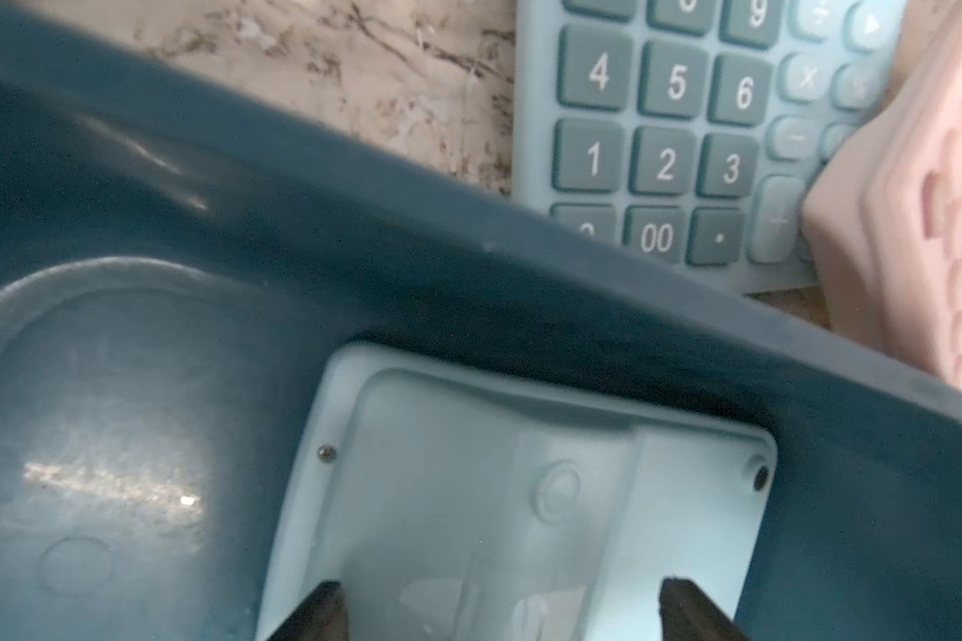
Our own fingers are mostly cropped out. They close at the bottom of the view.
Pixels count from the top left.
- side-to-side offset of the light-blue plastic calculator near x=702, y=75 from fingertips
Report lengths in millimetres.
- Roughly 49 millimetres right.
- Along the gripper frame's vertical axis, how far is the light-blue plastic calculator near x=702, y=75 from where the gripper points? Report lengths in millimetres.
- You'd move 96 millimetres up.
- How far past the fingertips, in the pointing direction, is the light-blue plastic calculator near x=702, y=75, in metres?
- 0.063 metres along the approach axis.
